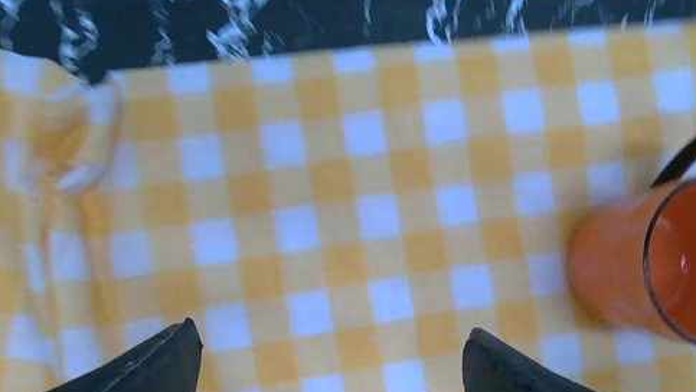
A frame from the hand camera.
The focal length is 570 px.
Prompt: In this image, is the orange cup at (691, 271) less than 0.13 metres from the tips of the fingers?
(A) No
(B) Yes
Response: (A) No

